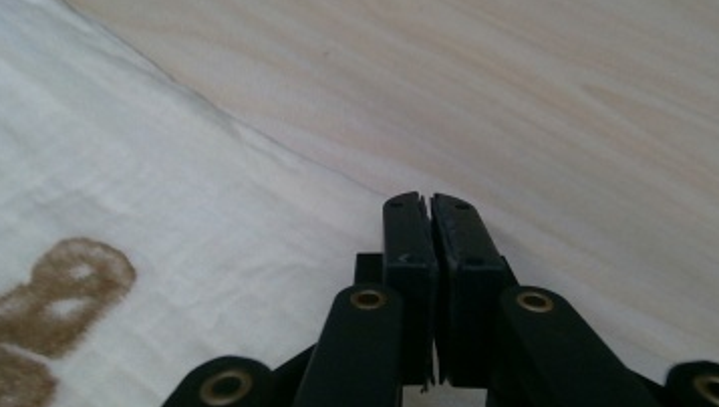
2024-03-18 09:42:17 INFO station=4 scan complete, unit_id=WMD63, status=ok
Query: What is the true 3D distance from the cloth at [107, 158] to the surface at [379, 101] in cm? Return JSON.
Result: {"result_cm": 8.5}
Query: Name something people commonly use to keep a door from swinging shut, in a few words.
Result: A rubber door wedge
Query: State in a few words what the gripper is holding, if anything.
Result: Nothing, the jaws are empty.
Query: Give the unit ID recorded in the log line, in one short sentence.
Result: The unit ID is WMD63.
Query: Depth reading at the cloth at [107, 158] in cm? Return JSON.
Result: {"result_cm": 13.5}
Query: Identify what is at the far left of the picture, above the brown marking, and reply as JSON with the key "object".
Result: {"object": "white cloth"}
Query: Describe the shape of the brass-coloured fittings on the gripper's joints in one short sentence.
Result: They are round rings with a dark centre.
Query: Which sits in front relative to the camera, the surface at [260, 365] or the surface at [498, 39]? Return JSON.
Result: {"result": "surface at [260, 365]"}
